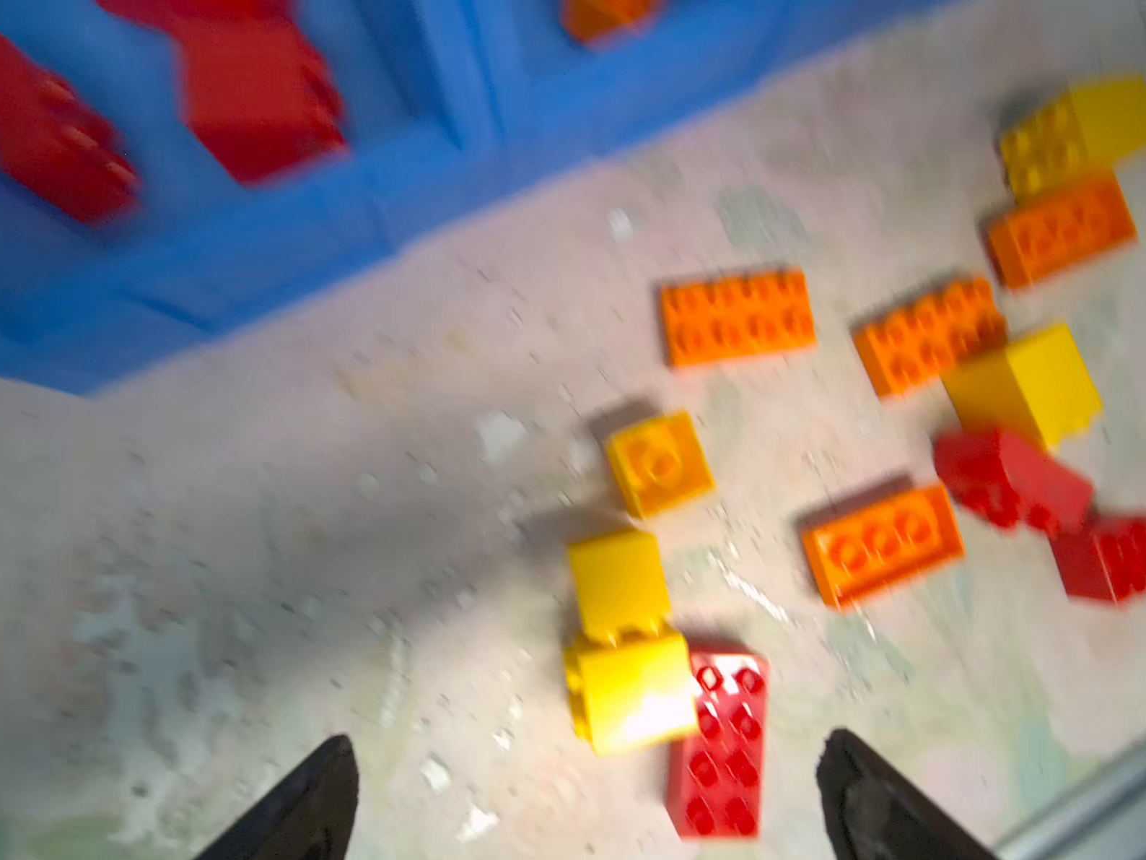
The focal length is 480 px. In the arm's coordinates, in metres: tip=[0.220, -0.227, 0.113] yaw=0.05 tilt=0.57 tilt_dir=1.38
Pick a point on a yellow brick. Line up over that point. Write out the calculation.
Yellow brick: at (1025, 389)
Spot straight below the gripper: (550, 618)
Gap right in the image: about 0.193 m
Gap up in the image: about 0.087 m
Image right, in the arm's axes = (cos(yaw), sin(yaw)) = (cos(0.05), sin(0.05)) = (0.999, 0.050)
Image up, in the arm's axes = (-sin(yaw), cos(yaw)) = (-0.050, 0.999)
Move = gap right * image right + gap up * image up = 0.193 * (0.999, 0.050) + 0.087 * (-0.050, 0.999) = (0.188, 0.097) m
Goal = tip + move = (0.220, -0.227) + (0.188, 0.097) = (0.408, -0.130) m
Distance to move = sqrt(0.188^2 + 0.097^2) = 0.212 m
Lined up to begin with (within 0.02 m)? 0.212 >= 0.02, so no
